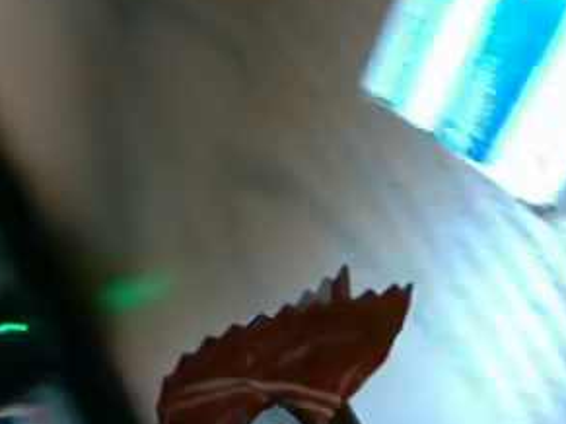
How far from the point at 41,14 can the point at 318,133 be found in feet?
0.594

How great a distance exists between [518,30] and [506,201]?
0.047m

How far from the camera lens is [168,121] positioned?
0.244 m

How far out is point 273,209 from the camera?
0.211 metres

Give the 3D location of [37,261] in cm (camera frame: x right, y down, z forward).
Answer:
(-14.2, 2.9, 35.5)

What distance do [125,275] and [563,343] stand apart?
0.657 ft

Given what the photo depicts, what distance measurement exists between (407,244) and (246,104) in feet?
0.239

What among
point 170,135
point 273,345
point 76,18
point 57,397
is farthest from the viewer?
point 57,397

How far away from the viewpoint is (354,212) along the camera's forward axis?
0.186 metres

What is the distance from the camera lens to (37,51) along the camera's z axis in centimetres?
31.1

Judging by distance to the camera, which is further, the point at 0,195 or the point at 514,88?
the point at 0,195

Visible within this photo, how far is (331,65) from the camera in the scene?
0.597 ft

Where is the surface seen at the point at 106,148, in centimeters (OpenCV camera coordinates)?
(-8.0, -2.8, 28.1)

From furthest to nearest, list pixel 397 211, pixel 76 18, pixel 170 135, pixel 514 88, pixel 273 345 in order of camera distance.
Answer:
1. pixel 76 18
2. pixel 170 135
3. pixel 397 211
4. pixel 514 88
5. pixel 273 345

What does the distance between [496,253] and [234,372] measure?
96mm

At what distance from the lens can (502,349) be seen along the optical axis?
161 mm

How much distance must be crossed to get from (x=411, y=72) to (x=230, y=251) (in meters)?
0.115

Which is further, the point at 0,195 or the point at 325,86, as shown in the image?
the point at 0,195

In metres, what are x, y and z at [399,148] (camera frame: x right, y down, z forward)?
(0.031, -0.017, 0.171)

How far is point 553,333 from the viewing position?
0.496 ft

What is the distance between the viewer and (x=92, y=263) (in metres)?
0.315

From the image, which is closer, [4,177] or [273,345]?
[273,345]

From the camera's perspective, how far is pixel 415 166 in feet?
0.555
